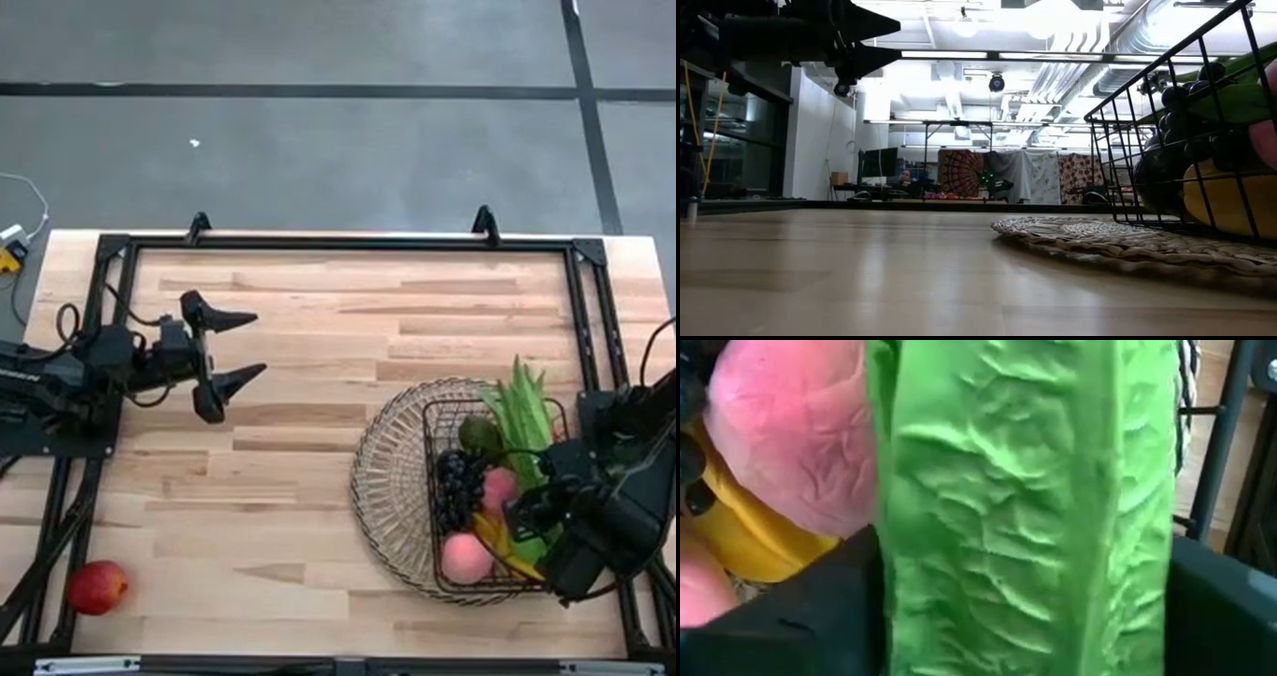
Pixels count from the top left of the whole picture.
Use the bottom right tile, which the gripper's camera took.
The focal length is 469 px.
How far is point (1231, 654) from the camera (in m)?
0.06
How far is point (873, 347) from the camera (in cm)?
7.2
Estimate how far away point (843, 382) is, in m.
0.12
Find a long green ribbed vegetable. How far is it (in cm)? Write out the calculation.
Pixel: (1018, 437)
Endpoints: (878, 449), (1176, 449)
Size in the image = 1176 - 878 = 298 px
Actual size ≈ 4.5 cm
Distance = focal length · actual size / size in the image = 469 · 4.5 / 298 = 7.1 cm
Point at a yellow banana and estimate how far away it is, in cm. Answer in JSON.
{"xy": [758, 536], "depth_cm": 15.5}
